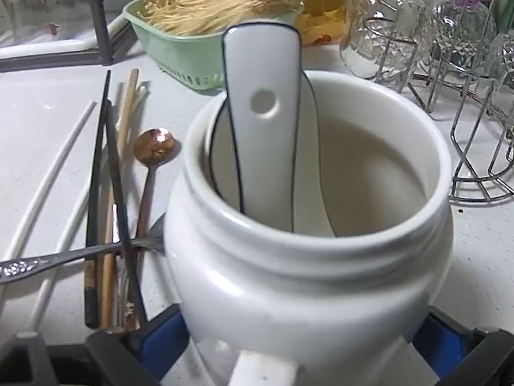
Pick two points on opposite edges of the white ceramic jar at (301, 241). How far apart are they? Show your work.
Real span ≈ 6.6 cm
Opposite edges: (168, 208), (444, 277)
Span in the image = √((444 - 168)² + (277 - 208)²) = 284 px
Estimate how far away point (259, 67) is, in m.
0.08
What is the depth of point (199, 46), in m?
0.27
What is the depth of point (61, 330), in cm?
17.9
